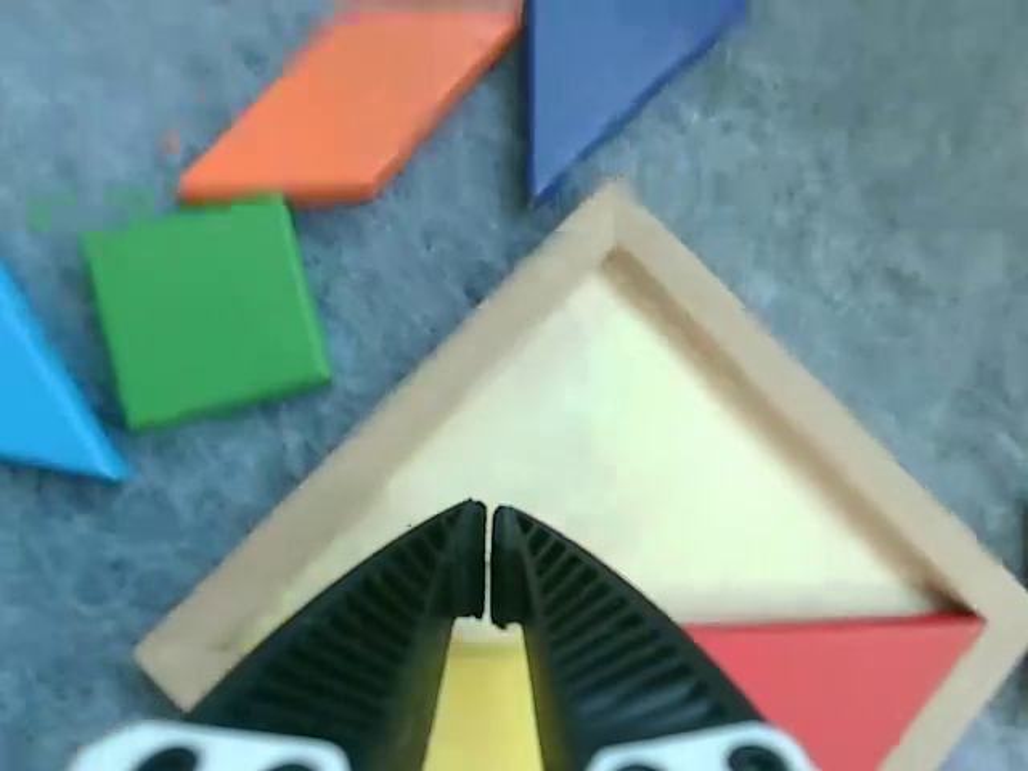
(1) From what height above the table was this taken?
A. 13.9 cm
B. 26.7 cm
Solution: A
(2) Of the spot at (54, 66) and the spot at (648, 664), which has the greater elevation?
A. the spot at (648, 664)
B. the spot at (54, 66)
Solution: A
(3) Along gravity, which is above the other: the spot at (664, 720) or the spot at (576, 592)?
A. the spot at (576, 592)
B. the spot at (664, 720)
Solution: B
